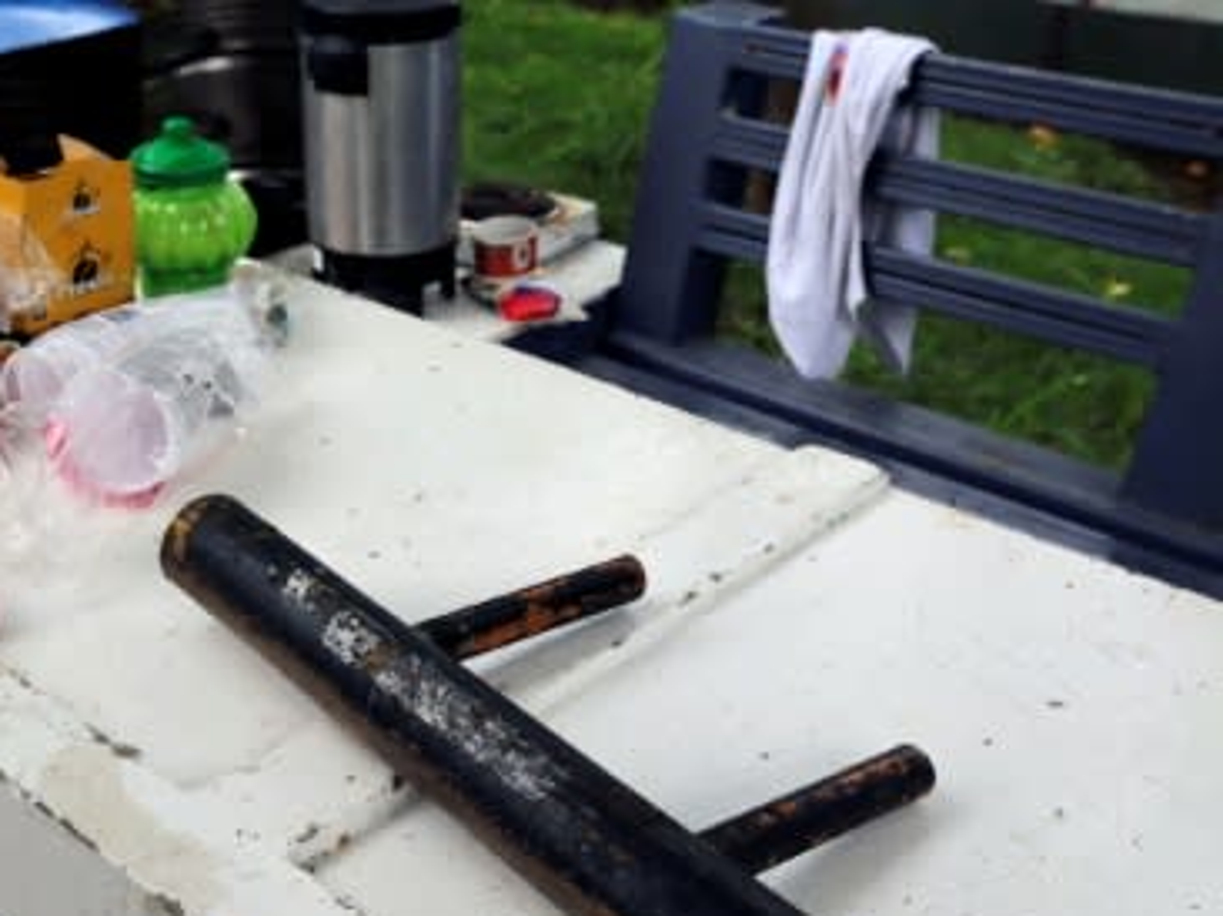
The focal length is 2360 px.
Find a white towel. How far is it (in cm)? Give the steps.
Location: (837, 202)
Opposite edges: (823, 376), (867, 31)
Size in the image = sqrt((867 - 823)^2 + (376 - 31)^2) = 348 px
Physical size ≈ 37.0 cm
Distance = focal length * physical size / size in the image = 2360 * 37.0 / 348 = 250.9 cm
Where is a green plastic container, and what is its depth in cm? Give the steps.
Location: (188, 212)
Opposite edges: (182, 118), (192, 289)
Size in the image = sqrt((192 - 182)^2 + (289 - 118)^2) = 171 px
Physical size ≈ 15.1 cm
Distance = focal length * physical size / size in the image = 2360 * 15.1 / 171 = 208.4 cm
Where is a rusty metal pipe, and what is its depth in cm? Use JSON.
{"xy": [556, 814], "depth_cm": 141.1}
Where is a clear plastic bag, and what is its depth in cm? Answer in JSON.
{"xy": [121, 406], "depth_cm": 180.5}
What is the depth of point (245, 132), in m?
2.775
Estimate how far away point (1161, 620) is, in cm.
167.3
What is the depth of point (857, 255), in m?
2.529
